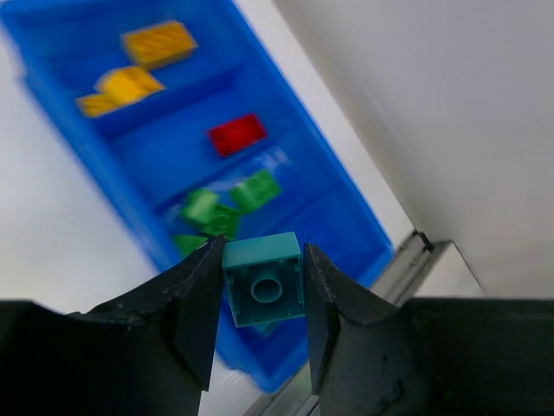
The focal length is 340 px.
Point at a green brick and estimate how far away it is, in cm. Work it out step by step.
Position in the image: (260, 188)
Edges: (236, 204), (273, 179)
Size in the image = sqrt((273 - 236)**2 + (204 - 179)**2) = 45 px
Physical size ~ 4.9 cm
Depth = focal length * physical size / size in the image = 340 * 4.9 / 45 = 37.0 cm
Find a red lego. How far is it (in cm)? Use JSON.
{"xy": [229, 138], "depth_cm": 36.1}
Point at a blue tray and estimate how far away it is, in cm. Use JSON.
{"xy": [147, 152], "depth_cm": 33.6}
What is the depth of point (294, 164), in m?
0.386
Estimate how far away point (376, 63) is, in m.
0.471
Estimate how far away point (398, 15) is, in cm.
41.7
